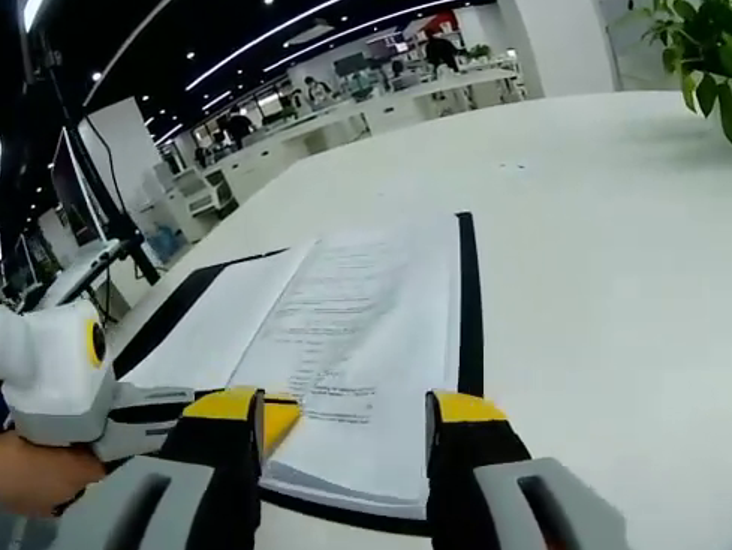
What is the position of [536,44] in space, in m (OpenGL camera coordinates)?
(1.374, 1.729, -1.687)

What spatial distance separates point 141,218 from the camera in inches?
131.44

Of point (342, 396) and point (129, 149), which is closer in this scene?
point (342, 396)

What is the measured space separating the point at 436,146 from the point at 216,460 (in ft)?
2.257

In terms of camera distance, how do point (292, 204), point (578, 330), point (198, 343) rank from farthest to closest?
point (292, 204)
point (198, 343)
point (578, 330)

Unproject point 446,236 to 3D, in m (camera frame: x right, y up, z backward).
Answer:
(0.084, 0.039, -0.319)

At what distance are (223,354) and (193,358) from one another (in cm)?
4.8

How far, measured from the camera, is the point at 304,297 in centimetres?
31.1

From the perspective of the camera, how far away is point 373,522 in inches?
5.06

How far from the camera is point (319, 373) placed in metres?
0.220

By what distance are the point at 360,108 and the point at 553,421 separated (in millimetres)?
2553

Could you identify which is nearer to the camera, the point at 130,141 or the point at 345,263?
the point at 345,263

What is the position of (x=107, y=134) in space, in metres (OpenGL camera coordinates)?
(-3.500, 1.892, -2.905)

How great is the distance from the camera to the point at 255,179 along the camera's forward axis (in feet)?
8.334

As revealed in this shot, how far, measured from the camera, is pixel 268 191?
33.76 inches

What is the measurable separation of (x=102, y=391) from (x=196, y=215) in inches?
131.10

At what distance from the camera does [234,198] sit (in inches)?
113.84

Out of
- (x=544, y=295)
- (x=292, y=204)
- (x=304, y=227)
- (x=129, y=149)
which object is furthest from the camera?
(x=129, y=149)

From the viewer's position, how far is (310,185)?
2.359ft

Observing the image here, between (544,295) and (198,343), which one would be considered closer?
(544,295)

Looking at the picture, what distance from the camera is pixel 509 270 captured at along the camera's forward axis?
25.1cm

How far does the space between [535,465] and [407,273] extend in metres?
0.230

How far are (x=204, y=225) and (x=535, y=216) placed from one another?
3.385m
